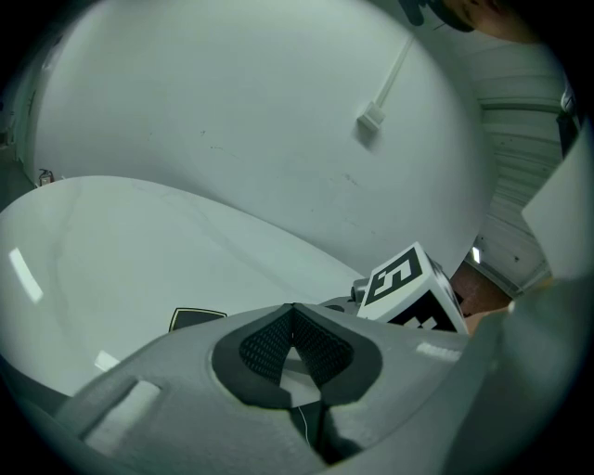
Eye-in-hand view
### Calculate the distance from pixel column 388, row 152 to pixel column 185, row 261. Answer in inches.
31.6 inches

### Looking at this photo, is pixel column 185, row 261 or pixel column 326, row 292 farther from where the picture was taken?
Pixel column 326, row 292

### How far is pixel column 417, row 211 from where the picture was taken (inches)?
26.2 inches

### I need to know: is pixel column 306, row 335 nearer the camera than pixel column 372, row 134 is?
Yes

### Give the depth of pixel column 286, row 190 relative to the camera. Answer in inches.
20.7 inches

